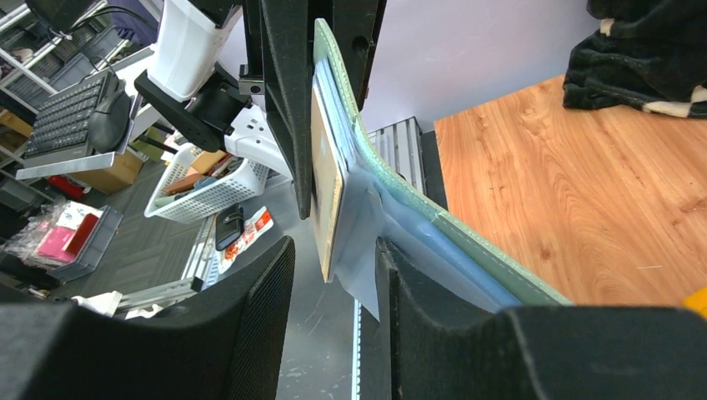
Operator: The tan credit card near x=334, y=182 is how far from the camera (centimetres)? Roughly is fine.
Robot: 13 cm
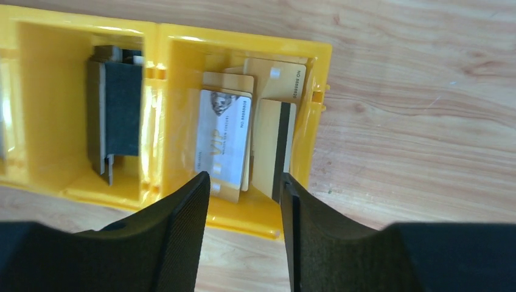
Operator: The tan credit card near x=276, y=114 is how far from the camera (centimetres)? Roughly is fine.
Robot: 24 cm
